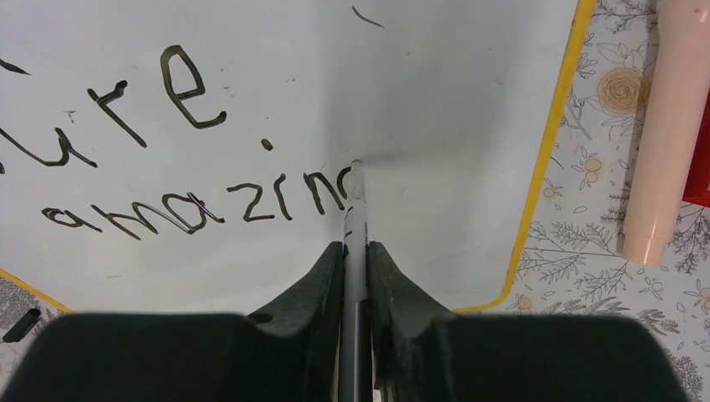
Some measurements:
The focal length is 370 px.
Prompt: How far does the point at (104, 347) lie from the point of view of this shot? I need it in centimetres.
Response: 3.2 cm

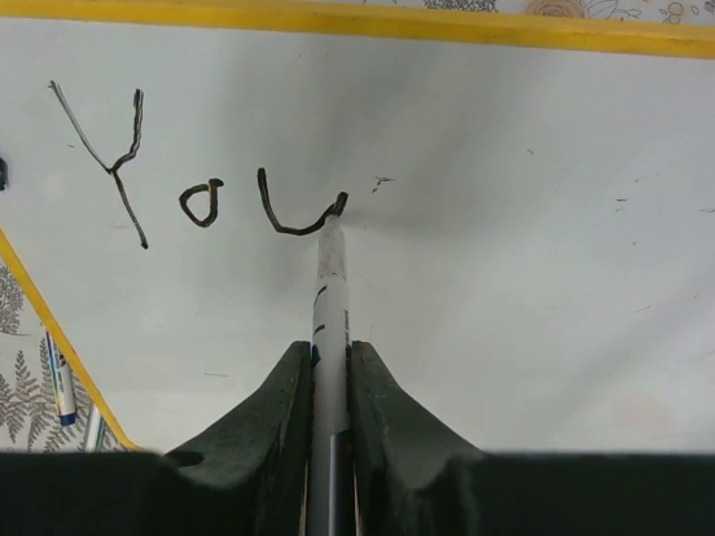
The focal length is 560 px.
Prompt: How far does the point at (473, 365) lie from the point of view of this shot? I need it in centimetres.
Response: 24.0 cm

